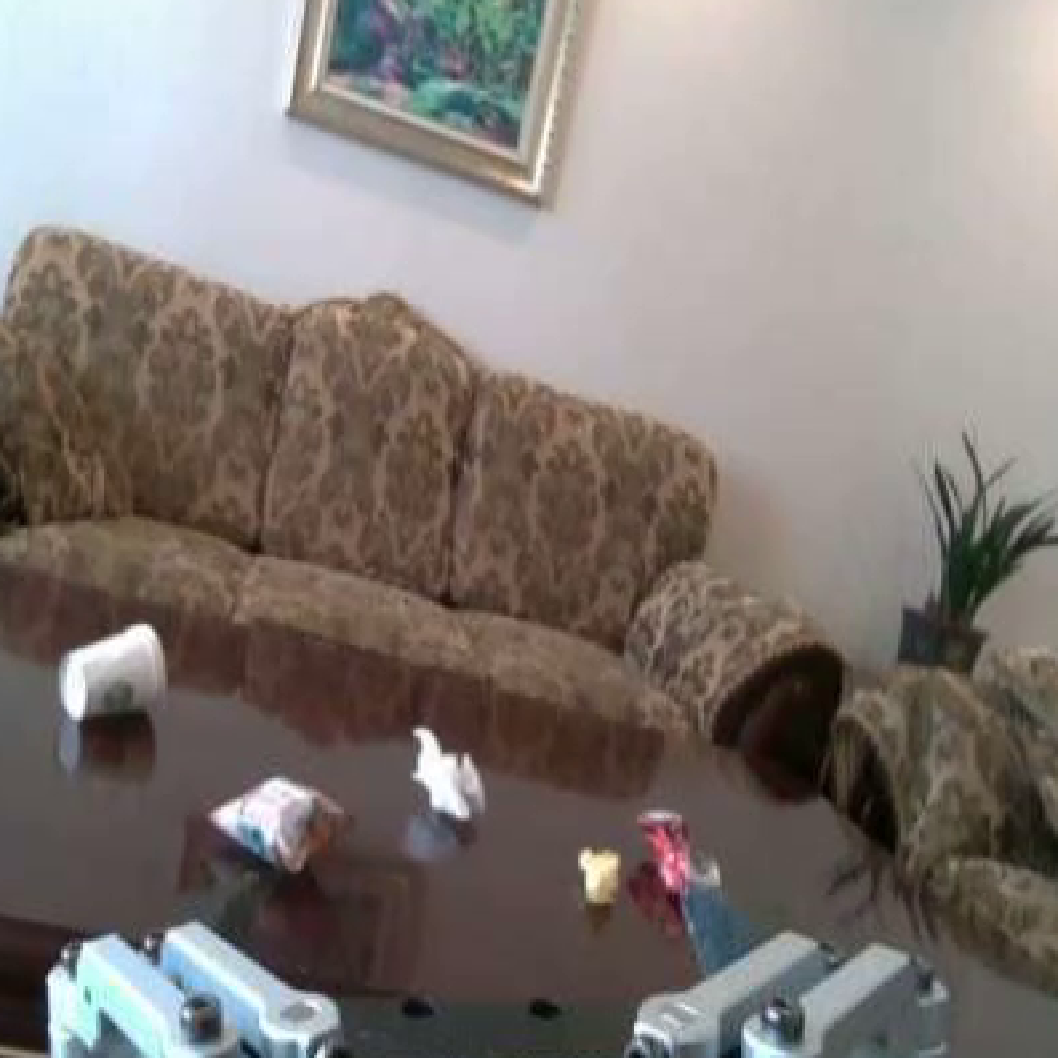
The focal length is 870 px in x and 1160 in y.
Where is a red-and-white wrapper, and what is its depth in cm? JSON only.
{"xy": [286, 822], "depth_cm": 78.1}
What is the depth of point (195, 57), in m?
2.535
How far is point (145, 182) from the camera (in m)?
2.570
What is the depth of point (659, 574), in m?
2.548
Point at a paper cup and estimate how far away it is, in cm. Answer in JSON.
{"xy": [115, 675], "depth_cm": 96.1}
